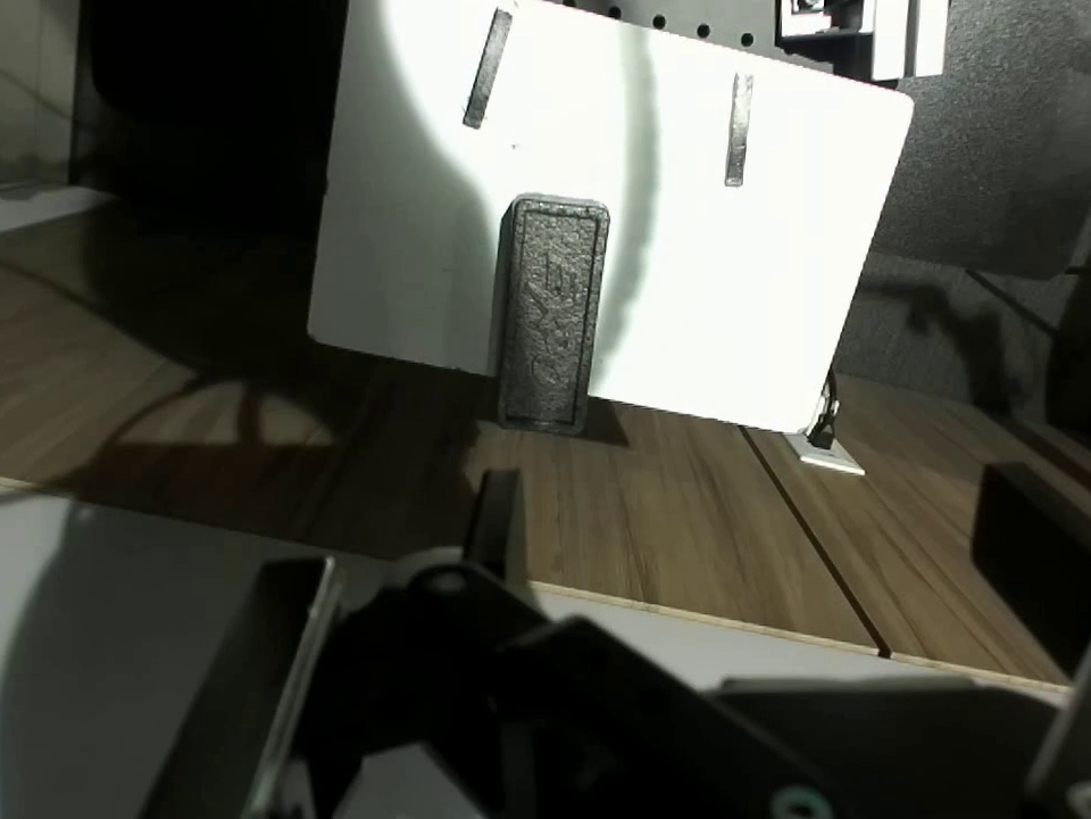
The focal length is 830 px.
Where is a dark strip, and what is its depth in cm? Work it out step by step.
Location: (744, 77)
Edges: (733, 185), (744, 74)
Span in pixels = sqrt((744 - 733)^2 + (185 - 74)^2) = 112 px
True span ≈ 5.6 cm
Depth = focal length * true span / span in pixels = 830 * 5.6 / 112 = 41.5 cm
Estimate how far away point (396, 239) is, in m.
0.452
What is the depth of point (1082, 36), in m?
0.476
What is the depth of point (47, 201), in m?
1.141
